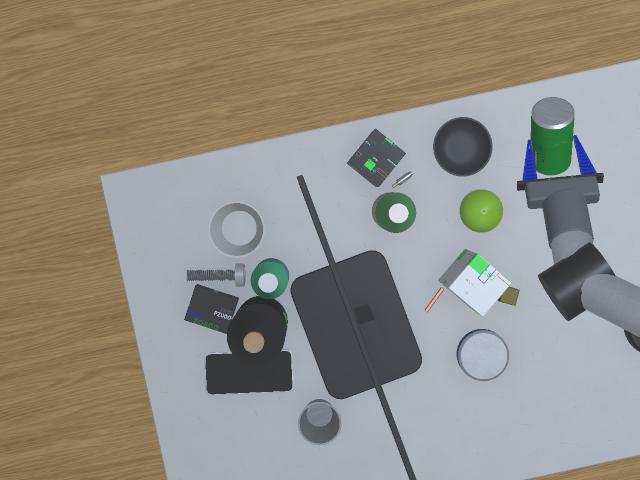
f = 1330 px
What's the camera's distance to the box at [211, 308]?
about 220 centimetres

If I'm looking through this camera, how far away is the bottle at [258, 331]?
about 195 centimetres

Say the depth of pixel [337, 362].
about 224 centimetres

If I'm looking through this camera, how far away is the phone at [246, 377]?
about 224 centimetres

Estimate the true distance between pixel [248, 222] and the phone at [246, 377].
about 26 centimetres

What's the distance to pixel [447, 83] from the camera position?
about 296 centimetres

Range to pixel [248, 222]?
about 223 centimetres

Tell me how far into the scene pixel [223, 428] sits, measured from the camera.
about 225 centimetres

